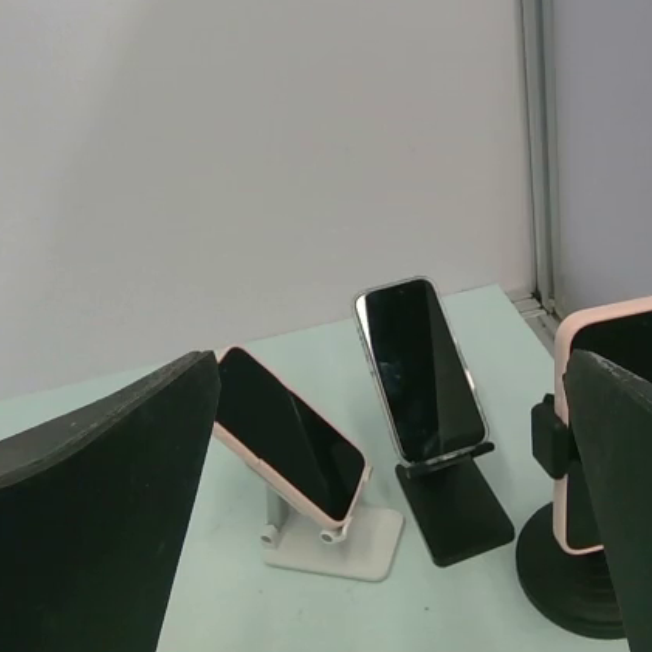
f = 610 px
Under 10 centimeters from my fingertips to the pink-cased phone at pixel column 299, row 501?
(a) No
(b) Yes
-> a
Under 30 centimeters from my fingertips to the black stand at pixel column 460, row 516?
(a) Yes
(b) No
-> b
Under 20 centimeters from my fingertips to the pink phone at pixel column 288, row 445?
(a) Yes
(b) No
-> b
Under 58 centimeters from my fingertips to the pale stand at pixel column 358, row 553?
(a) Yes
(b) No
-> a
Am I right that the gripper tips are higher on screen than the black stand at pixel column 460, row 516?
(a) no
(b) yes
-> b
